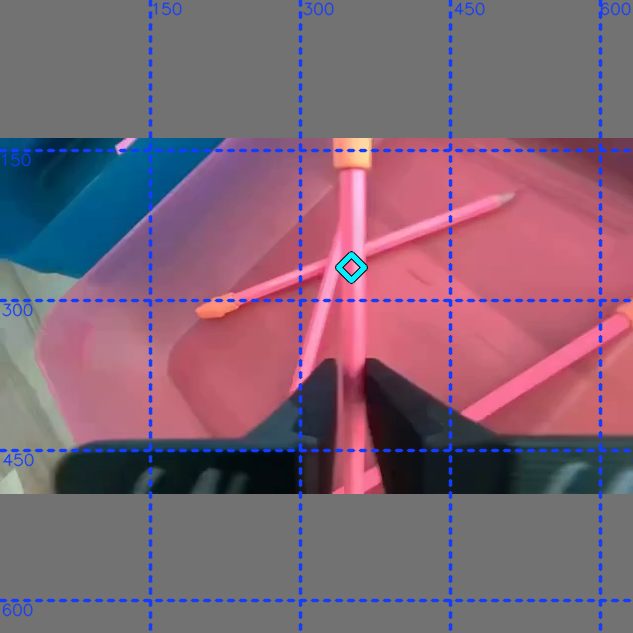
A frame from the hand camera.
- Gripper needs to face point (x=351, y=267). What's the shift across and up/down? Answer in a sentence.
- Depth aside, aligning with point (x=351, y=267) needs a move of 0.1 inches to the left and 1.4 inches up.
